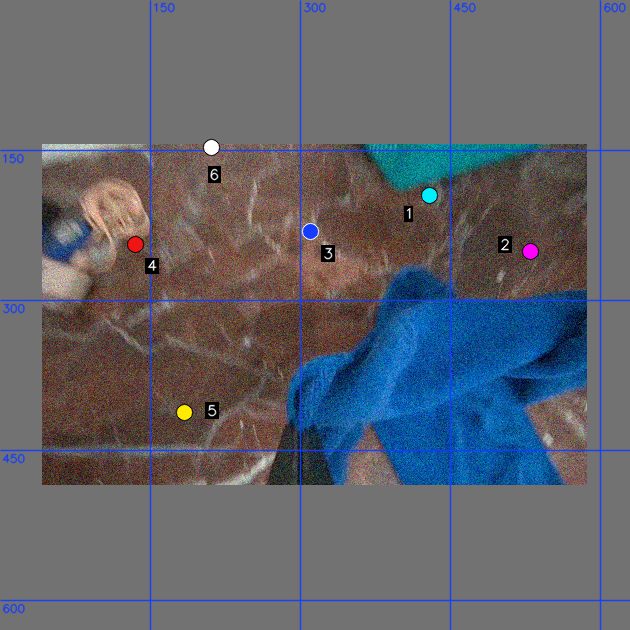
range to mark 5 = 25.4 centimeters
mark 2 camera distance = 35.8 centimeters
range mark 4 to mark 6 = 19.2 centimeters
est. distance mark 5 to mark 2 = 47.9 centimeters
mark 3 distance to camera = 34.1 centimeters
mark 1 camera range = 38.0 centimeters
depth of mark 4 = 31.4 centimeters
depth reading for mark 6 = 38.2 centimeters
